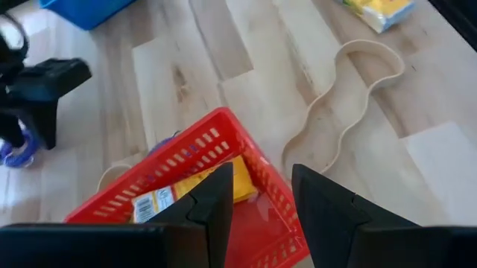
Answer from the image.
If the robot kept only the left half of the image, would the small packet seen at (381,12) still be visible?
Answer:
No.
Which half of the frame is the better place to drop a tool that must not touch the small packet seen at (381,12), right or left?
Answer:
Left.
